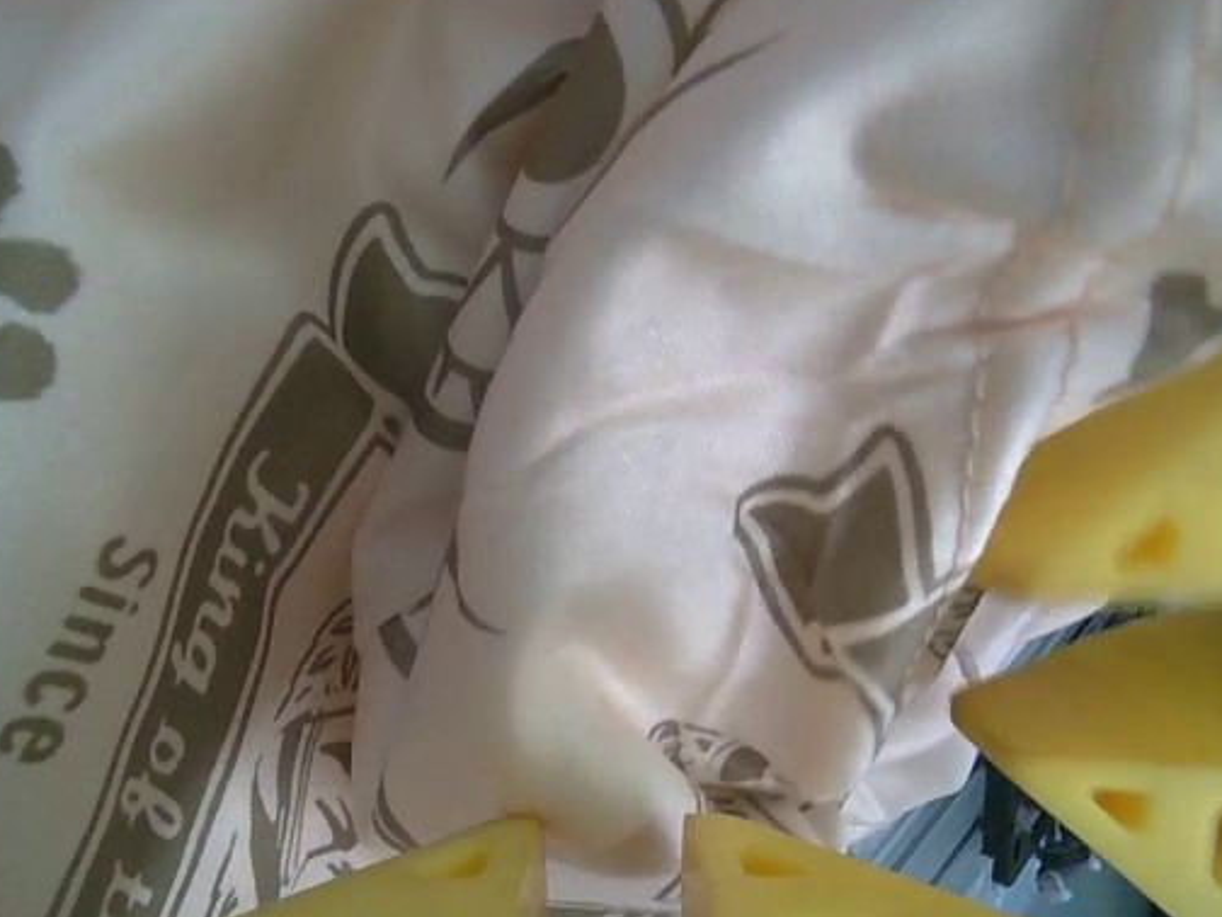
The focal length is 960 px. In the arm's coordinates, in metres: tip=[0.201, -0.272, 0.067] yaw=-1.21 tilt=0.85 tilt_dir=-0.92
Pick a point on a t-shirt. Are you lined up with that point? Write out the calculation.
T-shirt: pixel (731, 292)
Going straight down, the gripper lands at: (598, 862)
Error right in the image ≈ 0.004 m
Error up in the image ≈ 0.055 m
Image right, in the arm's axes = (cos(yaw), sin(yaw)) = (cos(-1.21), sin(-1.21)) = (0.353, -0.936)
Image up, in the arm's axes = (-sin(yaw), cos(yaw)) = (0.936, 0.353)
Move = error right × image right + error up × image up = 0.004 × (0.353, -0.936) + 0.055 × (0.936, 0.353) = (0.053, 0.016) m
Target = tip + move = (0.201, -0.272) + (0.053, 0.016) = (0.254, -0.256) m
Distance to move = √(0.053² + 0.016²) = 0.055 m
Lined up (within 0.02 m)? 0.055 ≥ 0.02, so no
